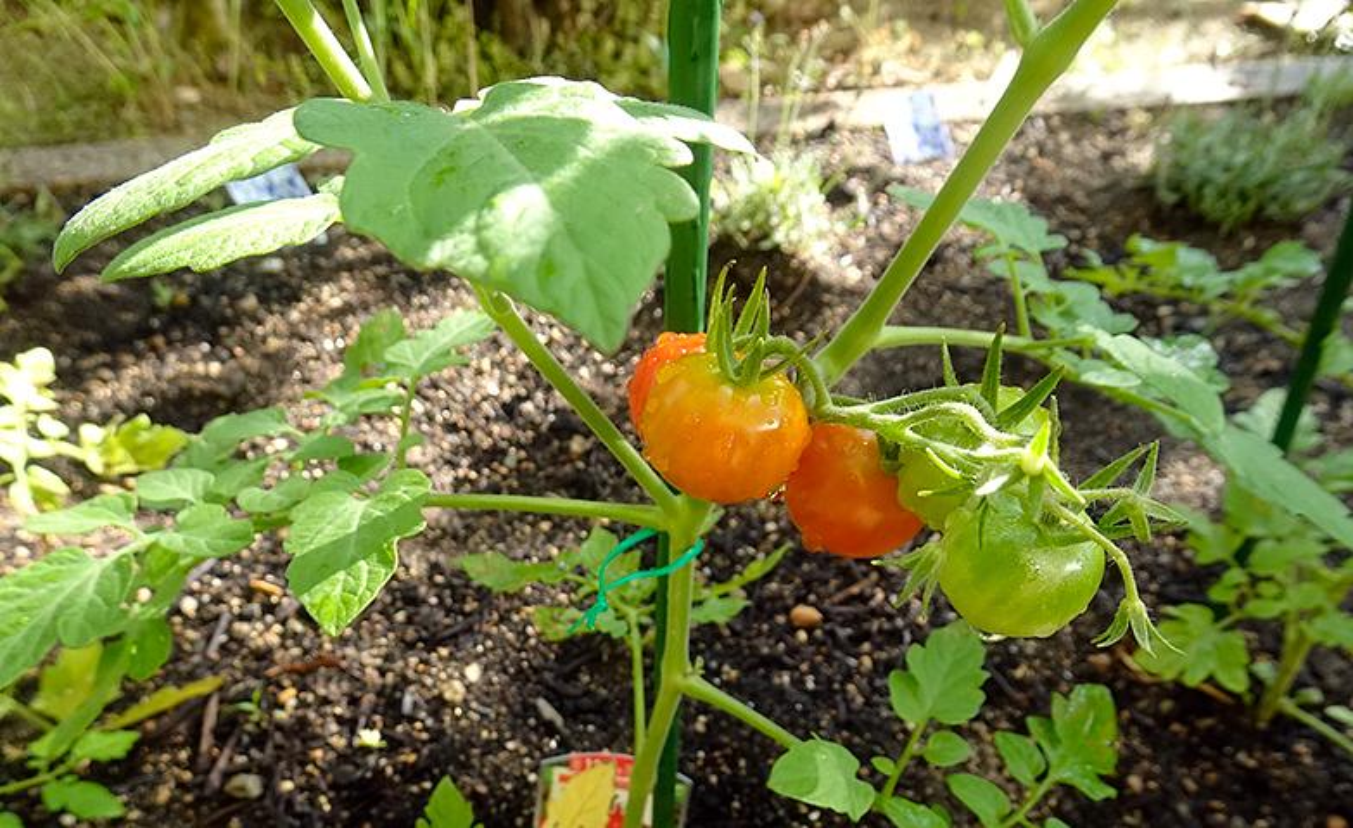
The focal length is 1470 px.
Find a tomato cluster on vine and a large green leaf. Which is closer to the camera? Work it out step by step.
Tomato cluster on vine: pixel (894, 472), depth ≈ 27.1 cm
Large green leaf: pixel (524, 192), depth ≈ 21.5 cm
Comparison: 21.5 < 27.1
Closer: large green leaf
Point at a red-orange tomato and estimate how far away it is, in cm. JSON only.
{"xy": [723, 431], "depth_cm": 25.7}
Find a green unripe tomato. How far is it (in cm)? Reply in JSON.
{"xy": [1015, 571], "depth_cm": 24.2}
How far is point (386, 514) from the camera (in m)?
0.298
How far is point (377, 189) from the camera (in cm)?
21.7
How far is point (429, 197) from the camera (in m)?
0.216
